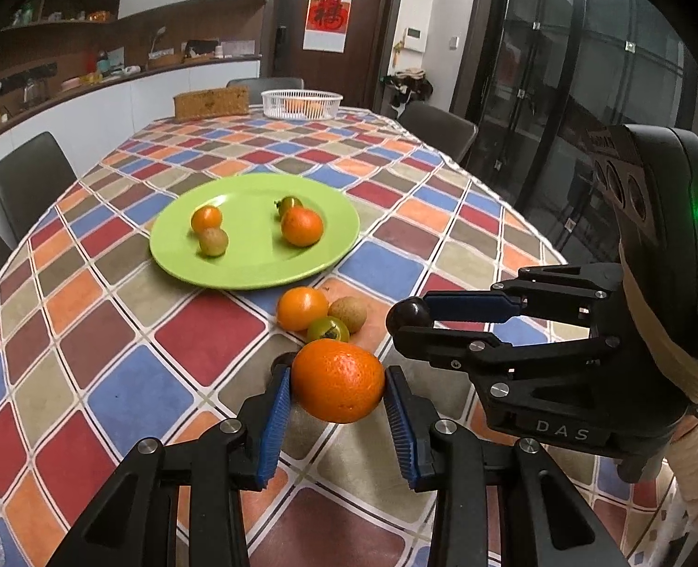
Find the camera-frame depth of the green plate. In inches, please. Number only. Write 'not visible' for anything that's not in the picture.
8.8
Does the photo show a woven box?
yes
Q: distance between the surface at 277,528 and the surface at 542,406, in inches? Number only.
5.5
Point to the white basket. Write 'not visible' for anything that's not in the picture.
301,103
